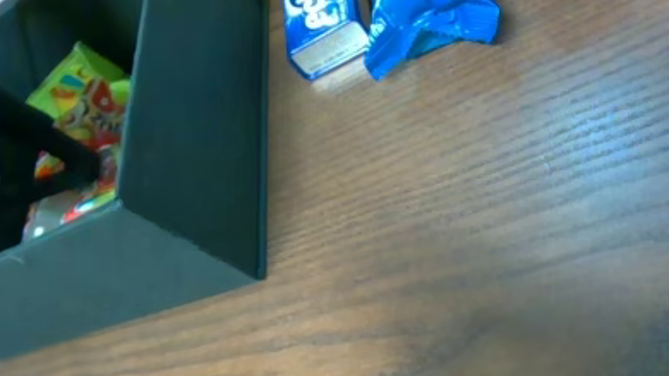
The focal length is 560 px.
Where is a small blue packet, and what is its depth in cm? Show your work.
Pixel: (436, 11)
Opposite edges: (373, 22), (498, 22)
Apparent size = 498 − 373 = 125 px
Physical size ≈ 4.8 cm
Distance = focal length × physical size ÷ apparent size = 560 × 4.8 ÷ 125 = 21.5 cm
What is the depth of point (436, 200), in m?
0.213
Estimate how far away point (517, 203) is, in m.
0.195
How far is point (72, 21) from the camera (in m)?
0.326
